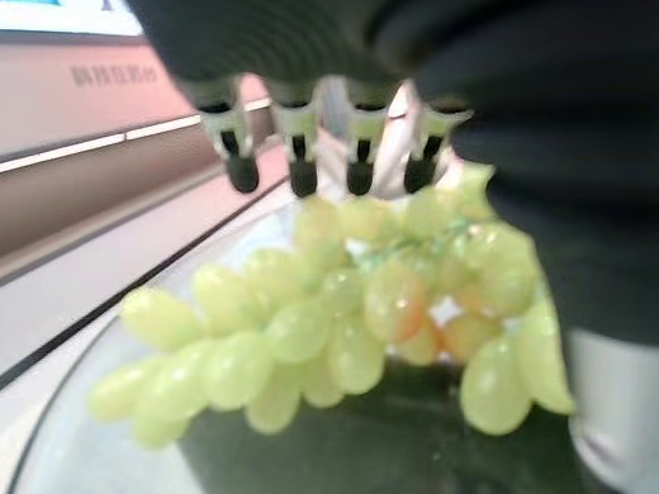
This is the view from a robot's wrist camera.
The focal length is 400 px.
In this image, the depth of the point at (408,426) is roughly 5.9 in.
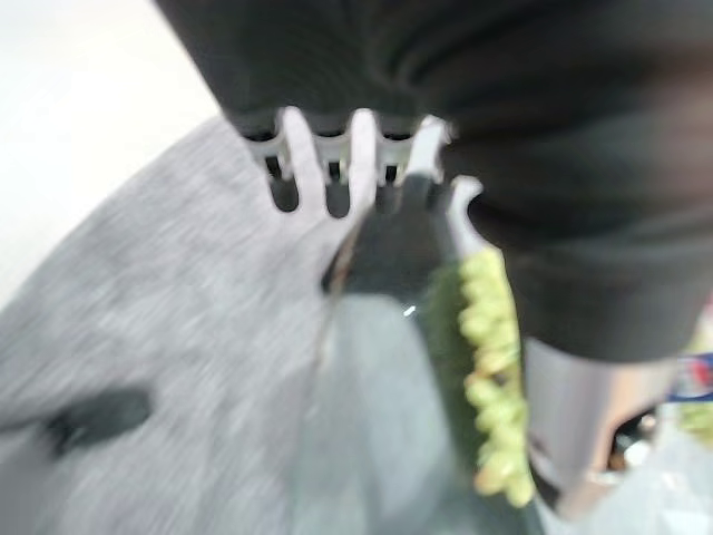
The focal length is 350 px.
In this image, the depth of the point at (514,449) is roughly 11.3 in.
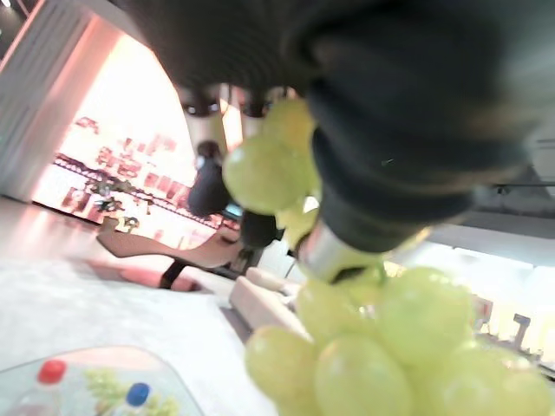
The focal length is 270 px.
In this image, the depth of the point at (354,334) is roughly 3.0 in.
